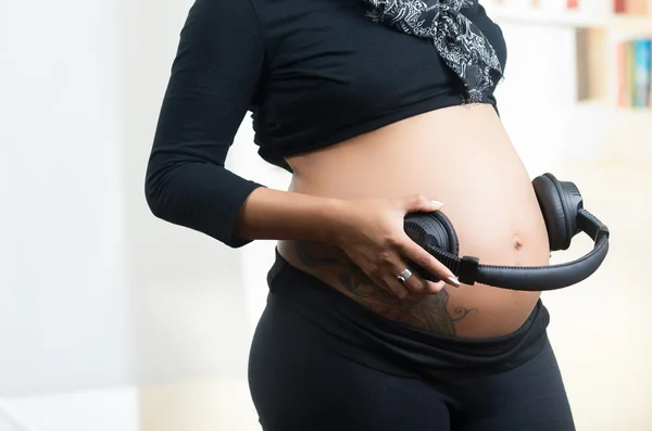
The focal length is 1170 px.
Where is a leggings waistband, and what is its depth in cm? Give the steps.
Position in the image: (400, 338)
Opposite edges: (270, 301), (522, 364)
Size in pixels = sqrt((522 - 270)**2 + (364 - 301)**2) = 260 px
Physical size ~ 29.6 cm
Depth = focal length * physical size / size in pixels = 1170 * 29.6 / 260 = 133.2 cm
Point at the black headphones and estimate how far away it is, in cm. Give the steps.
Position in the image: (519, 278)
Opposite edges: (415, 241), (606, 235)
Size in pixels = sqrt((606 - 415)**2 + (241 - 235)**2) = 191 px
Physical size ~ 20.6 cm
Depth = focal length * physical size / size in pixels = 1170 * 20.6 / 191 = 126.2 cm
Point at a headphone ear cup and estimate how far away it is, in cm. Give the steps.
Position in the image: (554, 211)
Opposite edges: (543, 174), (565, 249)
Size in pixels = sqrt((565 - 543)**2 + (249 - 174)**2) = 78 px
Physical size ~ 9.6 cm
Depth = focal length * physical size / size in pixels = 1170 * 9.6 / 78 = 144.0 cm
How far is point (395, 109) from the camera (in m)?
1.36
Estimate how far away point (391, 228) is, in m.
1.22
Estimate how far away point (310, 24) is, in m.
1.35
